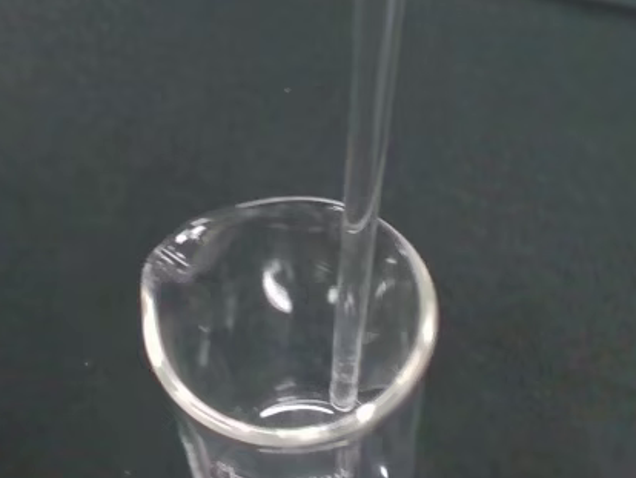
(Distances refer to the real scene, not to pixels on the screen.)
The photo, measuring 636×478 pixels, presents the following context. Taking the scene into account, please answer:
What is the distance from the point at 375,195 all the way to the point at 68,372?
13.2 centimetres

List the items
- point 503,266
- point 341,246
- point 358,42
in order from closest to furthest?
point 341,246 < point 503,266 < point 358,42

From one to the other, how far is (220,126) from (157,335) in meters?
0.19

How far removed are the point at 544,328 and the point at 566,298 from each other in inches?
0.59

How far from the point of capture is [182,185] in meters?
0.37

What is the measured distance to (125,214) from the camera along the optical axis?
0.36m

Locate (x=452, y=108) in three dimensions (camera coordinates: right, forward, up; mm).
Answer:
(56, 395, 55)

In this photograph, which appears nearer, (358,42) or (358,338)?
(358,338)

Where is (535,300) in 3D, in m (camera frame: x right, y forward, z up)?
(0.075, 0.333, -0.021)

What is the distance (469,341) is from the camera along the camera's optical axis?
32.4 centimetres

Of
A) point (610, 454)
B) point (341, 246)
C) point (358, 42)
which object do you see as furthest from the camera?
point (358, 42)

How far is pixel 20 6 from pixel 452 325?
26.7cm

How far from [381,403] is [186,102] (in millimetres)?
232

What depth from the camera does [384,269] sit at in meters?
0.23

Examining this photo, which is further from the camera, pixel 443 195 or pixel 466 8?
pixel 466 8

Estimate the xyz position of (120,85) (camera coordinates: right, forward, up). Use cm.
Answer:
(-8.8, 41.1, 6.8)

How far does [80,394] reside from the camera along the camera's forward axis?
12.41 inches

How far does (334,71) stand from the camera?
41.2 cm

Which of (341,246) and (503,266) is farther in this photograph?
(503,266)

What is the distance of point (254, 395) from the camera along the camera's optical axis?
11.17 inches

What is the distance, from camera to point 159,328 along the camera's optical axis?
214mm

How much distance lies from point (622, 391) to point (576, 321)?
1.11 inches

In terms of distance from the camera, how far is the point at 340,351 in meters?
0.27
